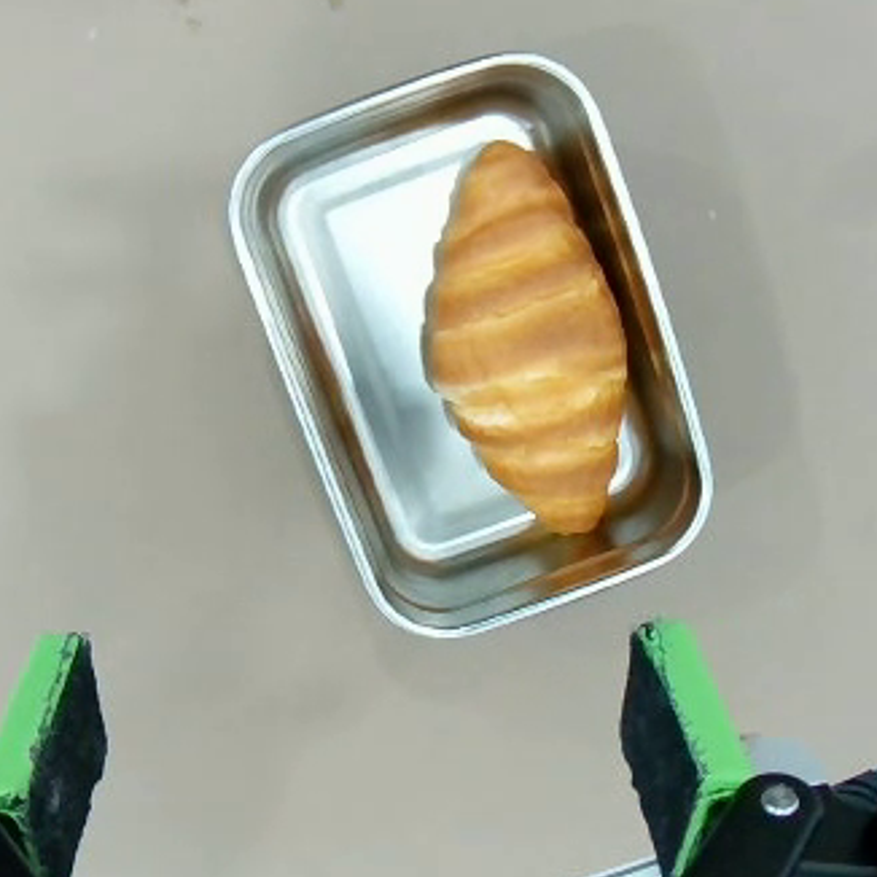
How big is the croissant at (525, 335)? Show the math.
Real size ≈ 12.7 cm
Edge pixels: (525, 151), (525, 504)
Size in pixels = 504 − 151 = 353 px
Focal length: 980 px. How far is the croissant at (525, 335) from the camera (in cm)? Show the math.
Depth = focal length × real size / size in pixels = 980 × 12.7 / 353 = 35.3 cm
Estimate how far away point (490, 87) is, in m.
0.328
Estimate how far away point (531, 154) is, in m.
0.342
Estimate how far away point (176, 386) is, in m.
0.380
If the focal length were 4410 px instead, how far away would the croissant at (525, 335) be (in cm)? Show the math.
Depth = focal length × real size / size in pixels = 4410 × 12.7 / 353 = 158.7 cm
